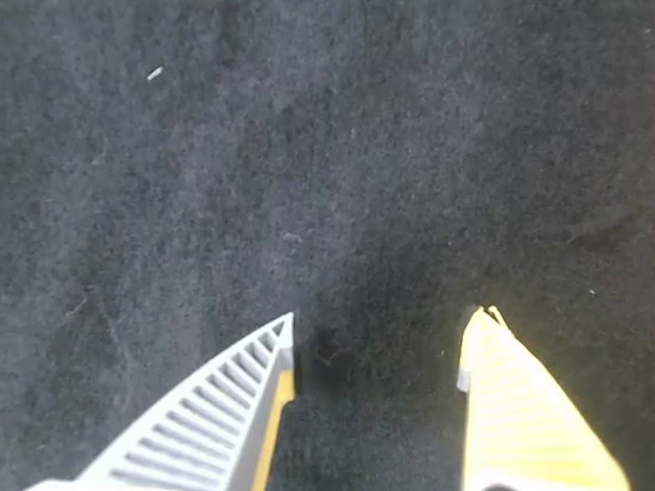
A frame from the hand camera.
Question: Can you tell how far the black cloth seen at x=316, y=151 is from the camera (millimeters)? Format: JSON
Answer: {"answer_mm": 129}

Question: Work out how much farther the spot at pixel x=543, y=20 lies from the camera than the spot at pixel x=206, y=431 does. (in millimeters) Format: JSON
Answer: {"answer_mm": 37}

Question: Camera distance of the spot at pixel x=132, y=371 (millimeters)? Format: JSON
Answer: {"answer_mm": 131}

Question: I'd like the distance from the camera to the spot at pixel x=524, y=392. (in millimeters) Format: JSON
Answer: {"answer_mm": 97}

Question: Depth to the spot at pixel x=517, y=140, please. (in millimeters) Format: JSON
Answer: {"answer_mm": 129}

